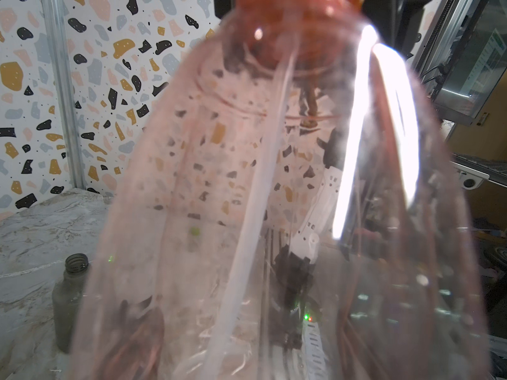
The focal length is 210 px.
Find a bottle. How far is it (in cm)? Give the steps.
Location: (68, 288)
Endpoints: (56, 340), (77, 253)
Apparent span = √((77 - 56)² + (340 - 253)²) = 89 px
True span ≈ 13.8 cm
Depth = focal length × true span / apparent span = 210 × 13.8 / 89 = 32.6 cm
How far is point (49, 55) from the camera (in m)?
0.639
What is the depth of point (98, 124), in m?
0.751
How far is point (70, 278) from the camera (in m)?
0.317
